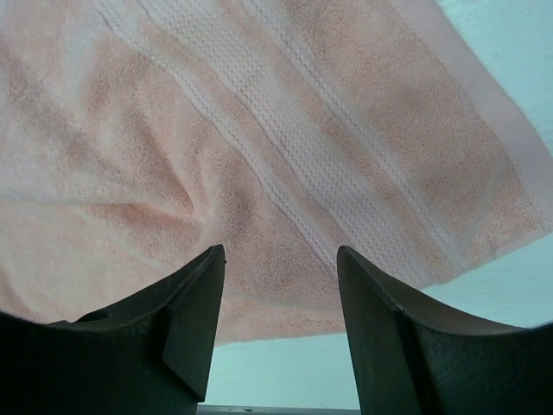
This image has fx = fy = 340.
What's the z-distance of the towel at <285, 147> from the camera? 20.7cm
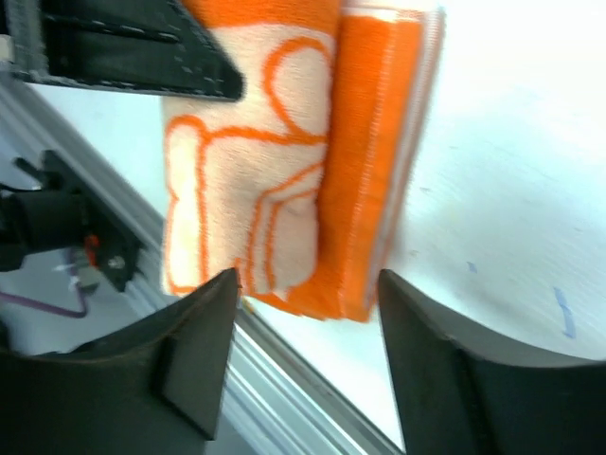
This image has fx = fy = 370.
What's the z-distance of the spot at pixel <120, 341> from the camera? 7.6cm
